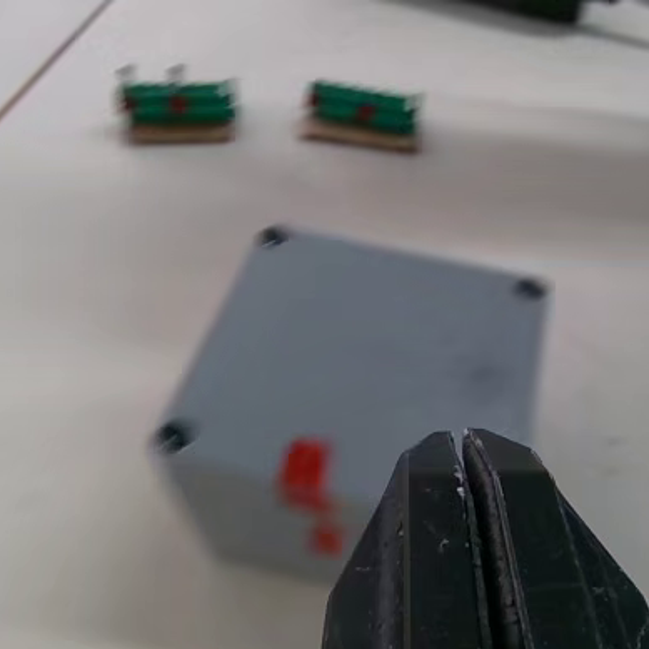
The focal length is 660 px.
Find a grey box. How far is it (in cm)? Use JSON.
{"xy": [346, 351], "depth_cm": 14.6}
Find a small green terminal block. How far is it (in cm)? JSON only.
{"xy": [352, 115], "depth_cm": 27.8}
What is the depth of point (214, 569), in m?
0.168
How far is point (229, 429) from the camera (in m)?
0.133
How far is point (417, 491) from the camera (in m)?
0.075
